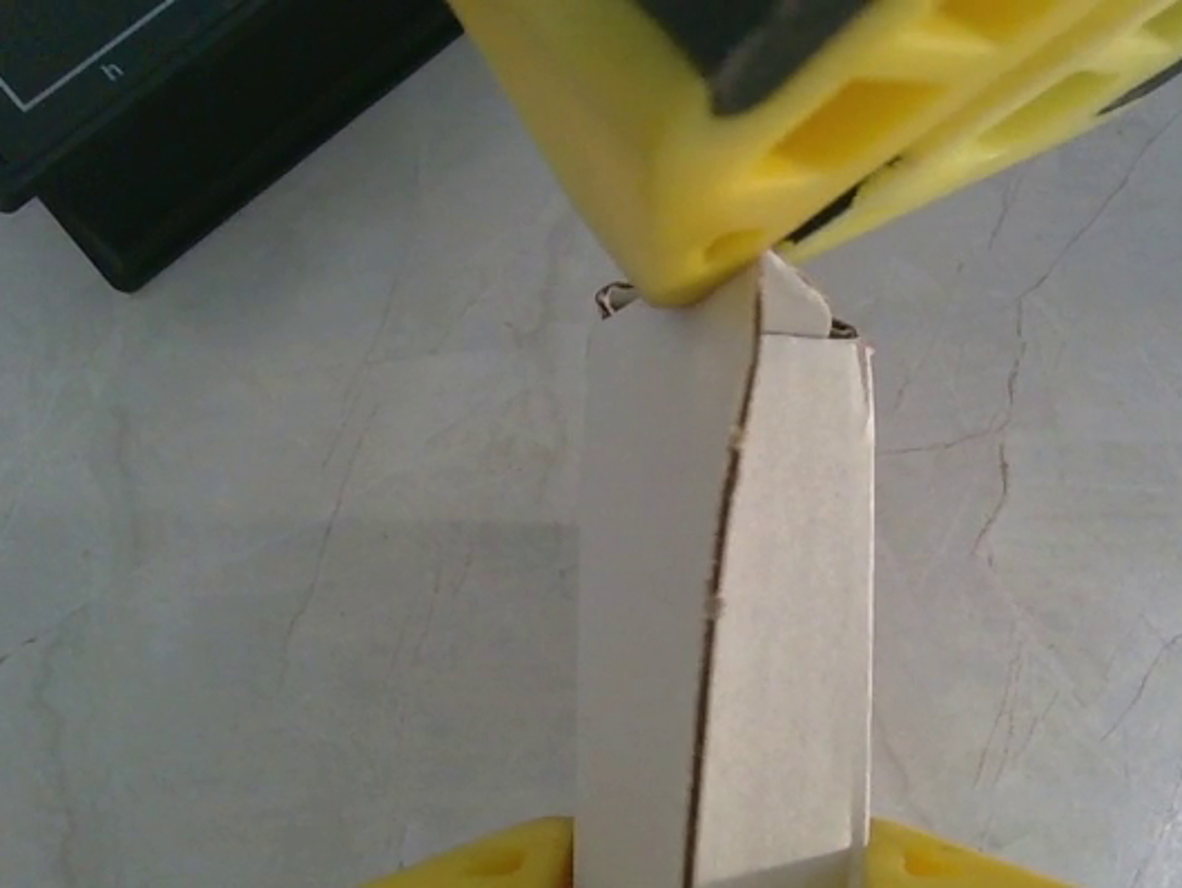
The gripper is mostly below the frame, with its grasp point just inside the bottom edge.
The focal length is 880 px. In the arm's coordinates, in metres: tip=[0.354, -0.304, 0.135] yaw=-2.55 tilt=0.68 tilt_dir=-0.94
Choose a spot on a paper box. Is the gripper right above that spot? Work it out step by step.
Paper box: at (781, 603)
Spot straight below the gripper: (708, 869)
Error right in the image: about 0.007 m
Error up in the image: about 0.024 m
Image right, in the arm's axes = (cos(yaw), sin(yaw)) = (cos(-2.55), sin(-2.55)) = (-0.830, -0.558)
Image up, in the arm's axes = (-sin(yaw), cos(yaw)) = (0.558, -0.830)
Move = error right * image right + error up * image up = 0.007 * (-0.830, -0.558) + 0.024 * (0.558, -0.830) = (0.008, -0.024) m
New position = tip + move = (0.354, -0.304) + (0.008, -0.024) = (0.362, -0.328) m
Distance to move = sqrt(0.008^2 + (-0.024)^2) = 0.025 m
Lined up (within 0.02 m)? 0.025 >= 0.02, so no
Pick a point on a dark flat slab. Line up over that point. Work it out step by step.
Dark flat slab: at (179, 112)
Spot straight below the gripper: (708, 869)
Error right in the image: about -0.126 m
Error up in the image: about 0.157 m
Image right, in the arm's axes = (cos(yaw), sin(yaw)) = (cos(-2.55), sin(-2.55)) = (-0.830, -0.558)
Image up, in the arm's axes = (-sin(yaw), cos(yaw)) = (0.558, -0.830)
Move = error right * image right + error up * image up = -0.126 * (-0.830, -0.558) + 0.157 * (0.558, -0.830) = (0.192, -0.060) m
New position = tip + move = (0.354, -0.304) + (0.192, -0.060) = (0.546, -0.364) m
Distance to move = sqrt(0.192^2 + (-0.060)^2) = 0.201 m
Lined up before moving (within 0.02 m)? 0.201 >= 0.02, so no
